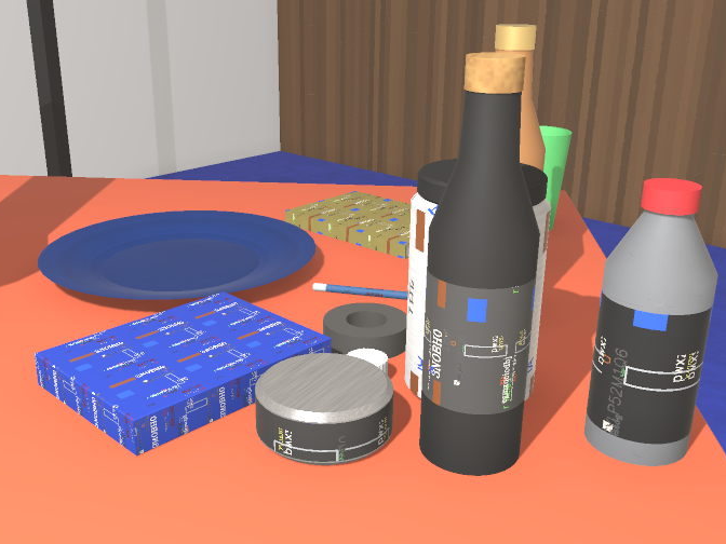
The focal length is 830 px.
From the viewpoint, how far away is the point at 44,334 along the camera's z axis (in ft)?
2.11

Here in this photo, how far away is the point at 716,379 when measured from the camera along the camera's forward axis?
2100mm

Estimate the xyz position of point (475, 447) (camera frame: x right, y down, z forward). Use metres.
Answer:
(0.064, 0.099, 0.469)

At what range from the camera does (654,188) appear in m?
0.45

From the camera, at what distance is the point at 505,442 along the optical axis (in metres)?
0.47

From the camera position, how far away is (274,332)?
593 millimetres

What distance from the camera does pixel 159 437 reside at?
0.49 metres

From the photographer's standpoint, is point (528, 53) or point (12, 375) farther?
point (528, 53)

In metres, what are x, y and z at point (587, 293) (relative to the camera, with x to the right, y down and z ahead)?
(0.199, 0.019, 0.744)

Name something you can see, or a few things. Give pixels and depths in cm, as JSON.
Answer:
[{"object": "book", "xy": [359, 221], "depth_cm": 88.6}, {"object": "pen", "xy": [360, 290], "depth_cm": 72.7}, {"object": "can", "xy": [324, 408], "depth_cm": 47.4}]

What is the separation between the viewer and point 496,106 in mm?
417

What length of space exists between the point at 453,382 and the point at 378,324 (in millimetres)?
195

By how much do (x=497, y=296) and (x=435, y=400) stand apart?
7.5 centimetres

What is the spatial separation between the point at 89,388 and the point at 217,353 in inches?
3.51

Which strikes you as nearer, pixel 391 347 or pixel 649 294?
pixel 649 294

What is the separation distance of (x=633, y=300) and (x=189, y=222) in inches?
21.46

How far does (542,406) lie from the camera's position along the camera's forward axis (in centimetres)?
55.2
